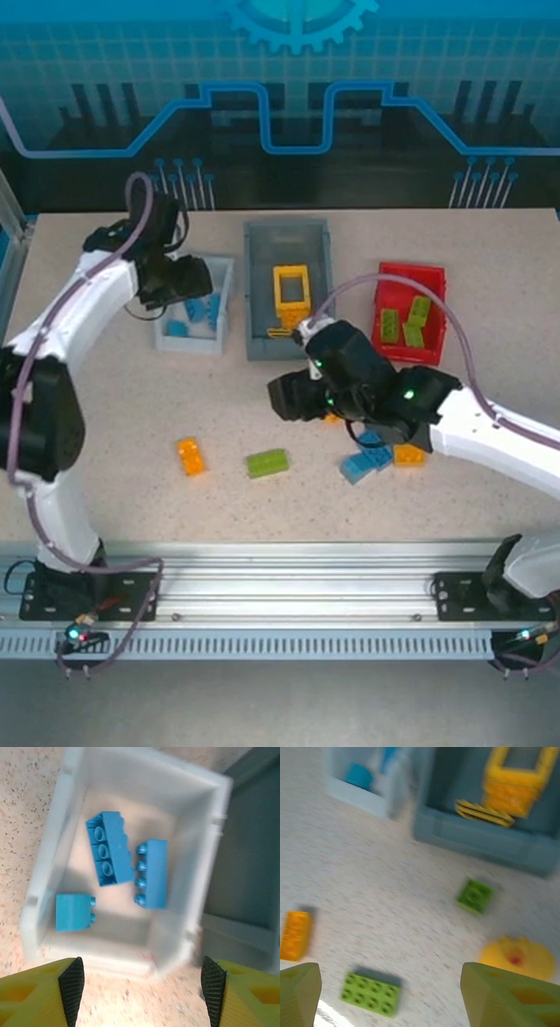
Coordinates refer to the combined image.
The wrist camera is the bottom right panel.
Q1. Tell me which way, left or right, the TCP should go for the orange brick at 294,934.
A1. Pretty sure it's left.

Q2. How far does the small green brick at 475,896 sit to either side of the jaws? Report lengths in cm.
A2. About 9.5 cm right, I think.

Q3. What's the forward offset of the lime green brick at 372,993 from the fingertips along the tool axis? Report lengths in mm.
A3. 104 mm from the fingertips.

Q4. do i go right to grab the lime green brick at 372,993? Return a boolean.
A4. false

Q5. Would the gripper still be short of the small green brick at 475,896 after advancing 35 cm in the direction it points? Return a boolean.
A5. false

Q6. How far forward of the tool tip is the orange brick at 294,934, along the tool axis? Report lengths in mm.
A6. Around 170 mm forward.

